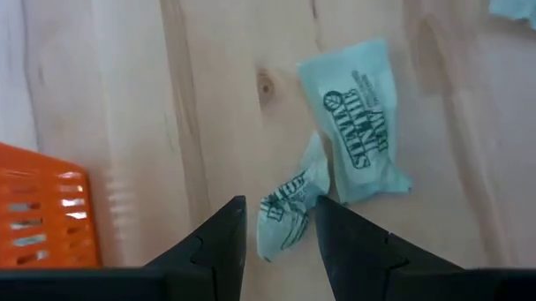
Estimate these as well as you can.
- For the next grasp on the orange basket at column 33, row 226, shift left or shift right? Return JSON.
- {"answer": "left"}
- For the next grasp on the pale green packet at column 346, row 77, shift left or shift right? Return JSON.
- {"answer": "right"}
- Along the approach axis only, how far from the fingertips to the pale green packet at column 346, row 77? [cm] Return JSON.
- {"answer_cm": 2.3}
